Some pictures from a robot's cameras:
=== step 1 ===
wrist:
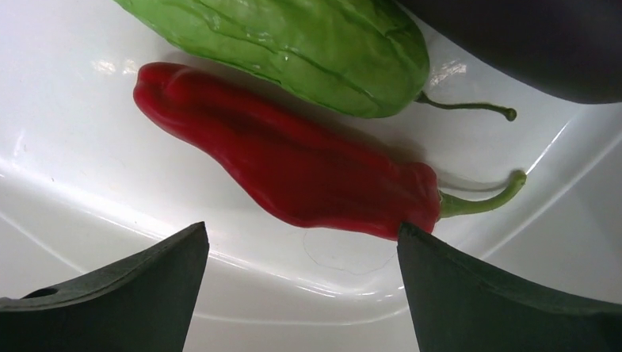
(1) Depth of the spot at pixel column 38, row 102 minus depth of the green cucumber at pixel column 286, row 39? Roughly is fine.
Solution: 0.07 metres
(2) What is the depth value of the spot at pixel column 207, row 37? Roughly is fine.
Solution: 0.11 metres
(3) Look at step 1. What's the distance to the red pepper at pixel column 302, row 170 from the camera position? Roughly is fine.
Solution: 0.14 metres
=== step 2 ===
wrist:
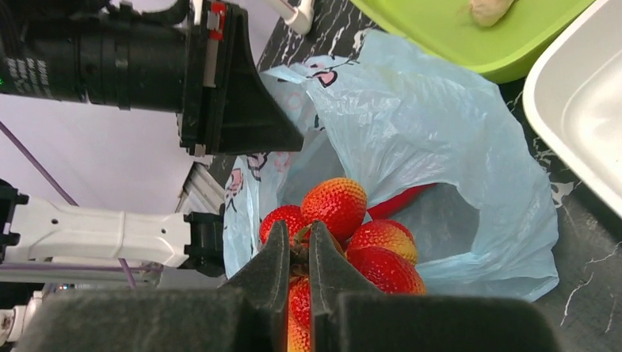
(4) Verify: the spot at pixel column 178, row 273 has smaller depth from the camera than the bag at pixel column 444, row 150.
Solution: no
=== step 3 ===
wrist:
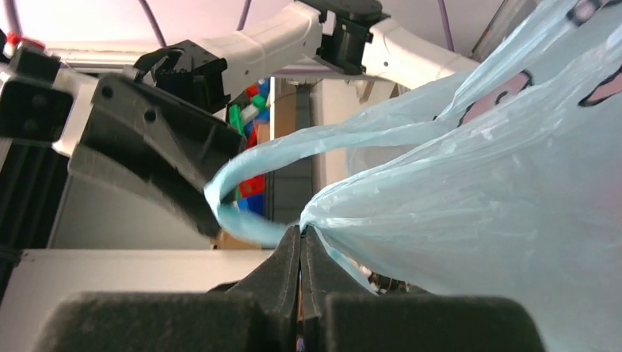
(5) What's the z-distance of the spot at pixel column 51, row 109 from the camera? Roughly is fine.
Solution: 0.23 metres
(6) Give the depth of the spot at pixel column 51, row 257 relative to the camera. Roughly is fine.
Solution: 2.09 metres
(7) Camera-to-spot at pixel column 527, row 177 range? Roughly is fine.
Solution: 0.19 metres
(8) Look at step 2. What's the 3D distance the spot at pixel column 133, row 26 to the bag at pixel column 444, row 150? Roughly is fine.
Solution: 0.21 metres
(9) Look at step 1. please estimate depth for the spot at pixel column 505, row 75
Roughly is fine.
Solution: 0.14 metres
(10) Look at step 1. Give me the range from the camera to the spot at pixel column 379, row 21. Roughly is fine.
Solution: 0.11 metres
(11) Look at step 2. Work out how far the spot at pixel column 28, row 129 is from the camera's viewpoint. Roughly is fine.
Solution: 0.59 metres
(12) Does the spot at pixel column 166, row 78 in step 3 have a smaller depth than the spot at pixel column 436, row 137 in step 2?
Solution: no
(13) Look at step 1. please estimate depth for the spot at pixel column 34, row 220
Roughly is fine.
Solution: 0.21 metres
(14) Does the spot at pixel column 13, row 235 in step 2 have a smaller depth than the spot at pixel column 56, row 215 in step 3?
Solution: yes
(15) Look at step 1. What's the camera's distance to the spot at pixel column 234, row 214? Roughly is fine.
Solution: 0.21 metres
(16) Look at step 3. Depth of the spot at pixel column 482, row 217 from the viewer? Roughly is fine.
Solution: 0.18 metres
